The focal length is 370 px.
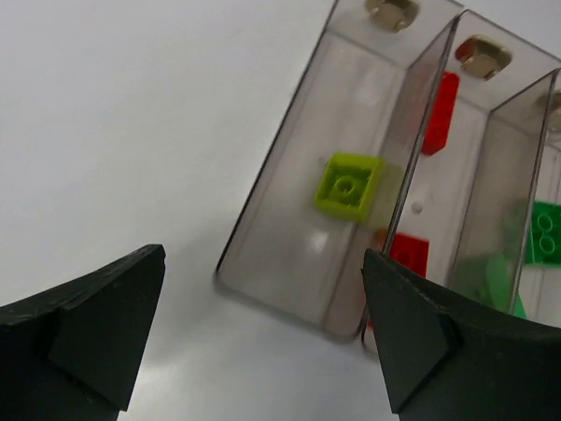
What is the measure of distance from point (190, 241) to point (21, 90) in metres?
0.147

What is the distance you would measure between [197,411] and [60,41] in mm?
255

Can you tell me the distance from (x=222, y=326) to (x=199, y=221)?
6.7 cm

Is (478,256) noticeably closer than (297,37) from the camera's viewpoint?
Yes

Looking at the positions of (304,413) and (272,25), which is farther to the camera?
(272,25)

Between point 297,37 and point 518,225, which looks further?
point 297,37

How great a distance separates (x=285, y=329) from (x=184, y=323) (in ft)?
0.206

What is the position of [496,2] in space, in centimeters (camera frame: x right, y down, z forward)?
(20.3, -19.6, 34.7)

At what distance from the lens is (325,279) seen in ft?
0.804

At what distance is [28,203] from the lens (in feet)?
0.713

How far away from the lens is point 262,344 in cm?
22.7

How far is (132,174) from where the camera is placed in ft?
0.772

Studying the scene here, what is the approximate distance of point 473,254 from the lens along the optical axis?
25.4cm

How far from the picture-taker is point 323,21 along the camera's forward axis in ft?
0.972

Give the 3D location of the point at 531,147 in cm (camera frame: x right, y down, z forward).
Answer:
(16.5, -4.2, 24.2)

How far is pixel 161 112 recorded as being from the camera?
9.82 inches

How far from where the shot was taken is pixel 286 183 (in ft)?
0.841

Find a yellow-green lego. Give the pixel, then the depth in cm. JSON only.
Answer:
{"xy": [349, 185], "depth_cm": 24.5}
